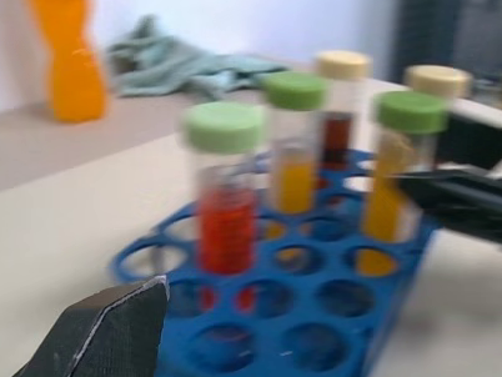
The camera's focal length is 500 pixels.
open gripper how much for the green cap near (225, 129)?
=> 3.2 centimeters
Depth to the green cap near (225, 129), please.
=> 19.9 centimeters
